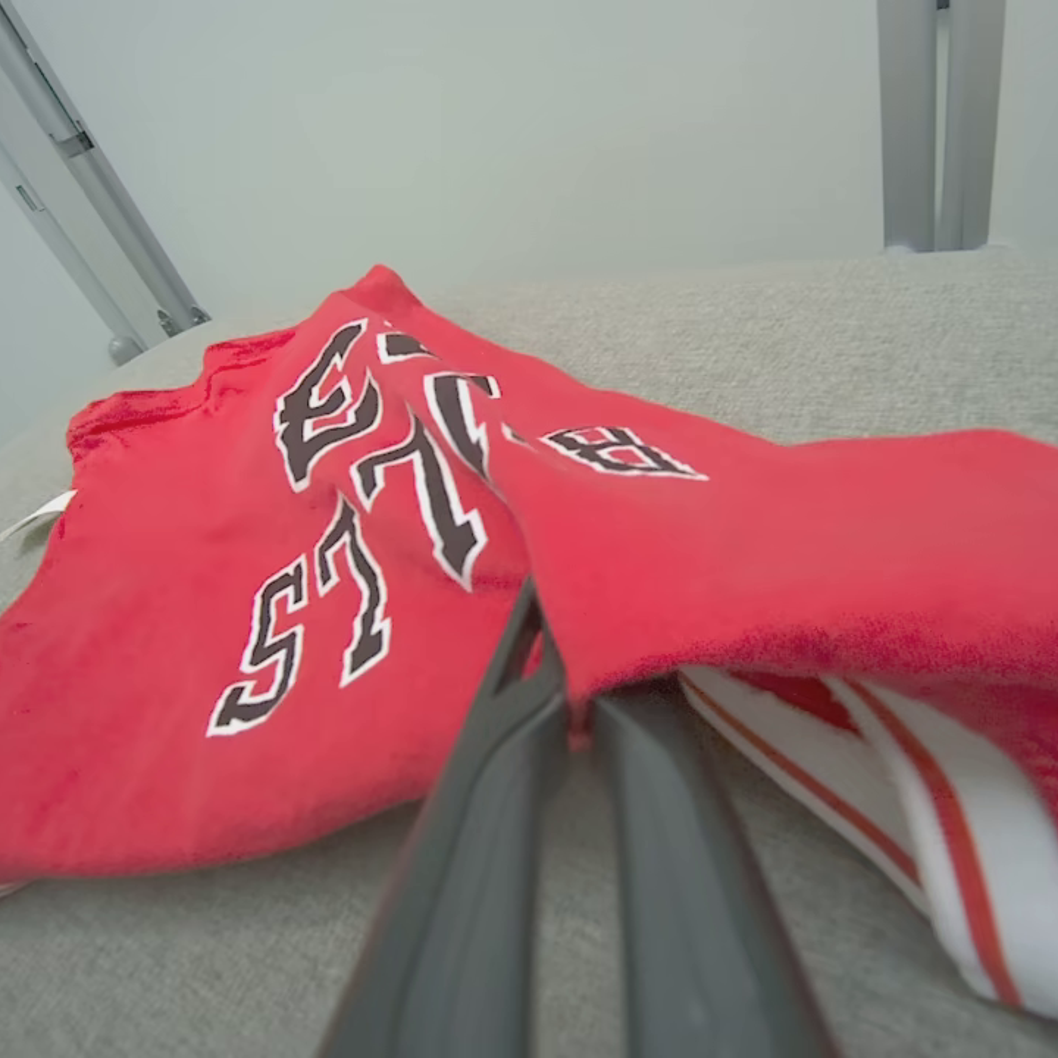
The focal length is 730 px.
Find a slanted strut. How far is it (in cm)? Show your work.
Location: (40, 160)
Edge pixels: (7, 187), (87, 132)
Span in pixels = √((87 - 7)² + (187 - 132)²) = 97 px
Actual span ≈ 12.8 cm
Depth = focal length × actual span / span in pixels = 730 × 12.8 / 97 = 96.3 cm
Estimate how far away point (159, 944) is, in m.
0.159
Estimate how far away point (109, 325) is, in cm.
104.6
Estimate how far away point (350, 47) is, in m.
0.691
